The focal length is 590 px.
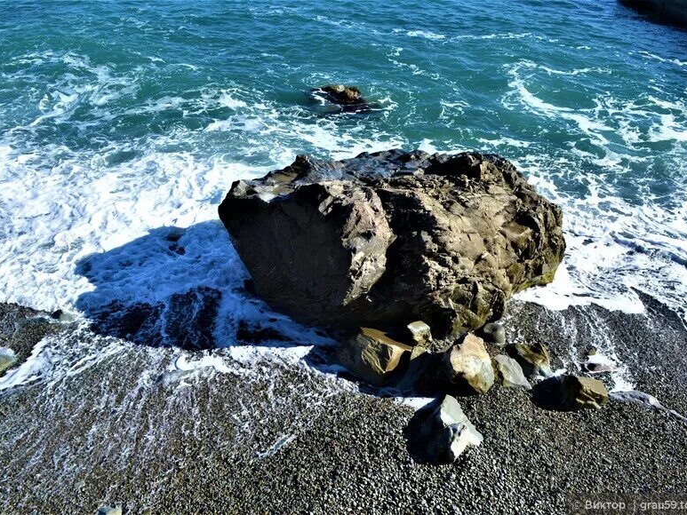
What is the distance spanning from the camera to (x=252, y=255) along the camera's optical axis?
41.1 ft

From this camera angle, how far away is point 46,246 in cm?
1470

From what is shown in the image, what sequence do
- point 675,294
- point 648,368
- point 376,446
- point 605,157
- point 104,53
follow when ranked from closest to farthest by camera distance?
point 376,446
point 648,368
point 675,294
point 605,157
point 104,53

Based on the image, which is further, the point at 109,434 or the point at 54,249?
the point at 54,249

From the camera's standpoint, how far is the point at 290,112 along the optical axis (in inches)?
874

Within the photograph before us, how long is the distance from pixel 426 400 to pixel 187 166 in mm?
11479

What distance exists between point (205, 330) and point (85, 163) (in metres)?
9.25

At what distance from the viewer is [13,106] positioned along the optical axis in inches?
863

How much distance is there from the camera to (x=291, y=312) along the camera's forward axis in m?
12.4

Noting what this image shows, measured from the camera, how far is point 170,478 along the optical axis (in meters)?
9.04

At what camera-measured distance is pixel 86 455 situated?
30.8 ft

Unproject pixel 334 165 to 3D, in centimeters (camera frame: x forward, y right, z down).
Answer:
(1400, -21, -218)

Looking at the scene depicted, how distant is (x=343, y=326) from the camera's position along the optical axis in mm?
11917

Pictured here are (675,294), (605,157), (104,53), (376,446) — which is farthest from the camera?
(104,53)

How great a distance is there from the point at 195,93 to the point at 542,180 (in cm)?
1361

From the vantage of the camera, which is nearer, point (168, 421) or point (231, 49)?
point (168, 421)

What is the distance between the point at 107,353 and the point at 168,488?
11.6ft

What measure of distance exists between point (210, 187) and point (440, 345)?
8.92m

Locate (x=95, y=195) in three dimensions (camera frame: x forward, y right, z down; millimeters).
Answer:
(16642, -6930, -1727)

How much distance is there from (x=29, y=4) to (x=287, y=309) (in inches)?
1134

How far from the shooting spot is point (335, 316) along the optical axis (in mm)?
11741

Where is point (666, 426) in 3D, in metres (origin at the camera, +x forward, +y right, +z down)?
(10.19, 5.65, 2.96)

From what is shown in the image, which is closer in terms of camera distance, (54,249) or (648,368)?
(648,368)
